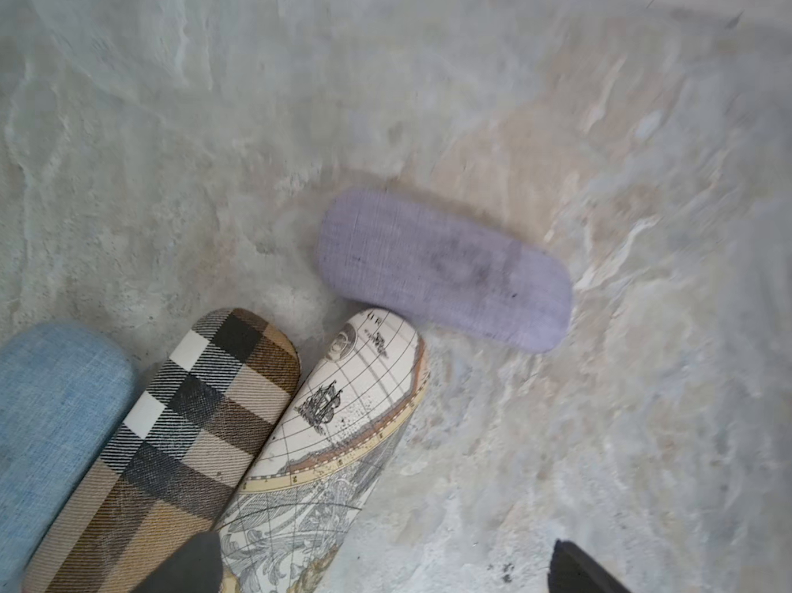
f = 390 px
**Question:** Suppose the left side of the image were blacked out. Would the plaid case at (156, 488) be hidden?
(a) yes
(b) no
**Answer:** (a)

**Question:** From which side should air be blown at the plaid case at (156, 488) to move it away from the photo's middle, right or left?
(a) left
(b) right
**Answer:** (b)

